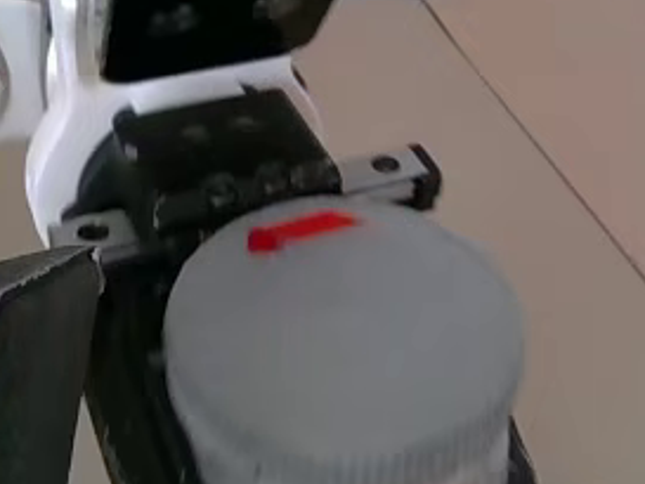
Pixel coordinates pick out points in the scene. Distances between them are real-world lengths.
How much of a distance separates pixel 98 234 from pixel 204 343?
0.05 metres

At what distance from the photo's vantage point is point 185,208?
0.16 metres

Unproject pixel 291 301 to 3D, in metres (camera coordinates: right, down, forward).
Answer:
(-0.004, 0.008, 0.126)

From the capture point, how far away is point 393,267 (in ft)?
0.44

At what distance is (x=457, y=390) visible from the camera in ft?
0.38

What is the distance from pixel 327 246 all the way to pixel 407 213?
1.7 centimetres

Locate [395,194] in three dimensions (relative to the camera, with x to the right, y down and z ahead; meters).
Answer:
(0.014, -0.009, 0.180)

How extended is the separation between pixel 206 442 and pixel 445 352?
32mm

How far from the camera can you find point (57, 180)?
0.641 ft

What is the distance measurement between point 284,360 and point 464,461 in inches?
0.98

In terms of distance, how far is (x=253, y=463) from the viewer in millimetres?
110

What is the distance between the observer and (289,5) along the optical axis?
16.3cm

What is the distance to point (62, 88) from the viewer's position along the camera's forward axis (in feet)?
0.62

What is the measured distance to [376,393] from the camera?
11.4 centimetres

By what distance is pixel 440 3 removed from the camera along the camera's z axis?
2.229ft

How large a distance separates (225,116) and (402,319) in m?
0.07

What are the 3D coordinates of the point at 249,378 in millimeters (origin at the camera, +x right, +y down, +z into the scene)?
(-9, 17, 115)

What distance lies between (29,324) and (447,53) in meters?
0.57
